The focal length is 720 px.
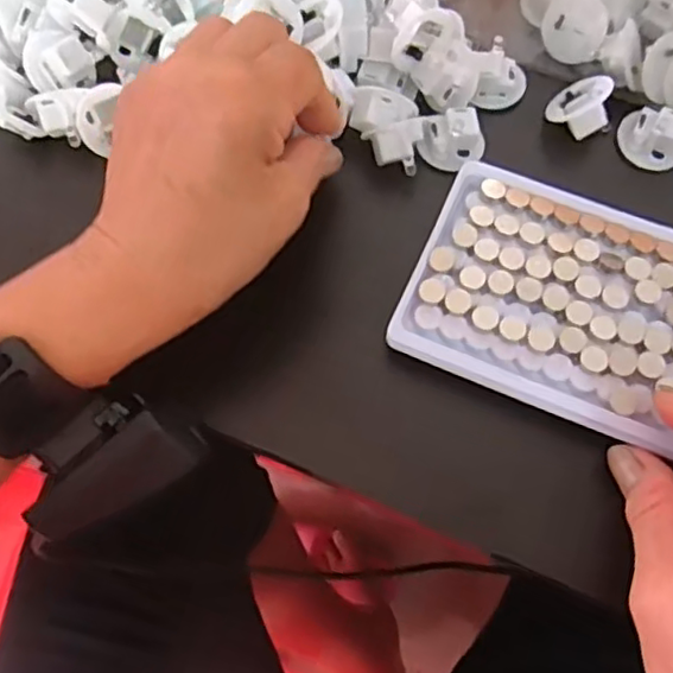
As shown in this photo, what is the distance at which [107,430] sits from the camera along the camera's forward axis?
27.8cm

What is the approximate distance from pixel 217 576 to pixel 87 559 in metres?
0.093

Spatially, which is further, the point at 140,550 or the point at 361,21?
the point at 140,550

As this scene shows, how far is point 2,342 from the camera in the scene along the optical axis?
247 mm

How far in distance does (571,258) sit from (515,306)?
32 millimetres

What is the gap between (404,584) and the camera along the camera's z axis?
95.3 cm

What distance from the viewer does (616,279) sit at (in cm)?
30.3

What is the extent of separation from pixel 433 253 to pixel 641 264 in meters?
0.090

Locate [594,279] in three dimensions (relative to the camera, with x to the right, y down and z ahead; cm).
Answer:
(11.0, -2.4, 30.1)

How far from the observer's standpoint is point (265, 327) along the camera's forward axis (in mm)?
373

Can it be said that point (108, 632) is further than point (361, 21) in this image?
Yes

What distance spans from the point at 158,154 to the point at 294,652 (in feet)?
2.045

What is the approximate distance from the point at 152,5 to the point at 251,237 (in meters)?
0.161

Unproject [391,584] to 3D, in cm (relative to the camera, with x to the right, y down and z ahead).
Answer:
(7.3, 33.1, 94.9)

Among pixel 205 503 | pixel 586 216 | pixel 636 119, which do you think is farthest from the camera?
pixel 205 503

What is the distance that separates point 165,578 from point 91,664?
2.73 inches

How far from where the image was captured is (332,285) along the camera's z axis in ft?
1.222

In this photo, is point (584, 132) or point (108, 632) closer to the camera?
point (584, 132)

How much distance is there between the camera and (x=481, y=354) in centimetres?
29.8

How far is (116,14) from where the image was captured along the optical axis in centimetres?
35.6

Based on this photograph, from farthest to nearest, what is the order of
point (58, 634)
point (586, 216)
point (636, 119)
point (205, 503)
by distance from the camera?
point (205, 503) > point (58, 634) > point (636, 119) > point (586, 216)

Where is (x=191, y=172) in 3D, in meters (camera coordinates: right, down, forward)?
(-0.049, -0.056, 0.249)

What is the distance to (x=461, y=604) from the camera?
3.078ft
